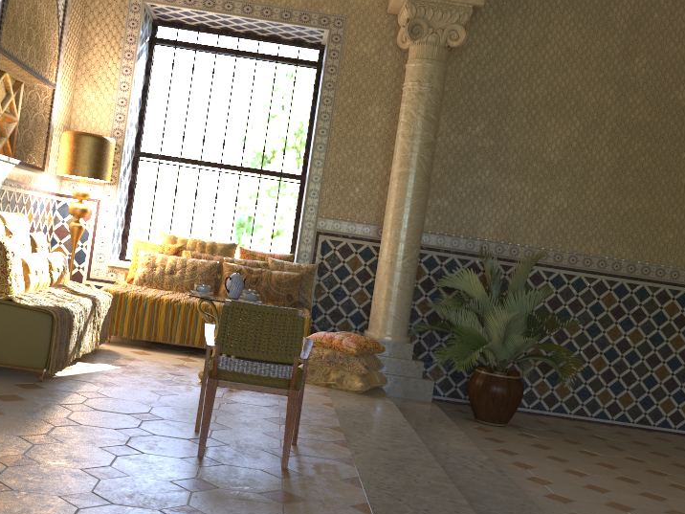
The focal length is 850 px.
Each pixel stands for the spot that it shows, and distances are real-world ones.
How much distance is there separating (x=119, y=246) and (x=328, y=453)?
737 centimetres

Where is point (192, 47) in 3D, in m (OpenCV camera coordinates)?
(-2.42, -3.39, 13.60)

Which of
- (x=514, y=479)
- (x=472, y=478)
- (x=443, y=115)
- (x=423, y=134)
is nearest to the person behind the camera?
(x=472, y=478)

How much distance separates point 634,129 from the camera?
13237mm

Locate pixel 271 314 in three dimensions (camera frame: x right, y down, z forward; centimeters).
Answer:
(-54, 44, 641)

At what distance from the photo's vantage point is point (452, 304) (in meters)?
11.3

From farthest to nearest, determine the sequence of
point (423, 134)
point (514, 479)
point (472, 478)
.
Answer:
point (423, 134) > point (514, 479) > point (472, 478)

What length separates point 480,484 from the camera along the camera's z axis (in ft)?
25.0

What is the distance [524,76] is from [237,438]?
8.20 metres

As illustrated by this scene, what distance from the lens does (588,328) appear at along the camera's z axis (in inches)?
521

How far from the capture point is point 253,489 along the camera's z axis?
5728 millimetres

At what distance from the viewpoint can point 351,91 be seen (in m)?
12.9

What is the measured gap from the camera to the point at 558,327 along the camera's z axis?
40.3 ft

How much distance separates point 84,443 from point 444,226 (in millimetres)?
7863

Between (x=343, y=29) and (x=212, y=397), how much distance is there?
25.8ft

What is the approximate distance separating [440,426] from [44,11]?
7087 millimetres

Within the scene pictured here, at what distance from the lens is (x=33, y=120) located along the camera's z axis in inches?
440

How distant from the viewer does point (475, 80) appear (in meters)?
13.0

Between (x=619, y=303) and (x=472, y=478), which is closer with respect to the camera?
(x=472, y=478)

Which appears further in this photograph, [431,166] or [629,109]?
[629,109]

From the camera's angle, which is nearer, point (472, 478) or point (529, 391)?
point (472, 478)

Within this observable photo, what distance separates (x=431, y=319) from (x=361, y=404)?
3.63 metres

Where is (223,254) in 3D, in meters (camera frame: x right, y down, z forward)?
(-1.77, -0.04, 12.50)
